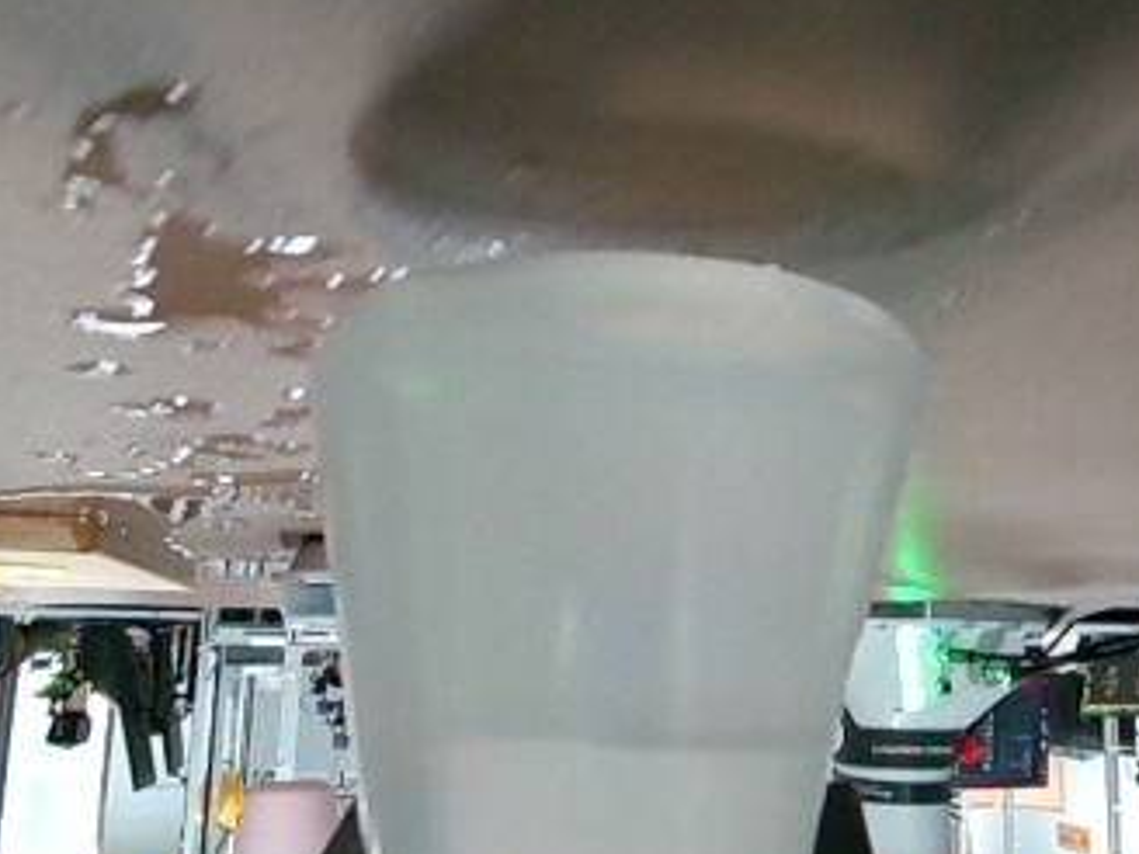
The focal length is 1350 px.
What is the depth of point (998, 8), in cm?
10.4
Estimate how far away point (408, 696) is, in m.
0.127
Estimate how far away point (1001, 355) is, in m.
0.224
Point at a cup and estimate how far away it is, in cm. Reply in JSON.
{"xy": [612, 470], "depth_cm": 11.9}
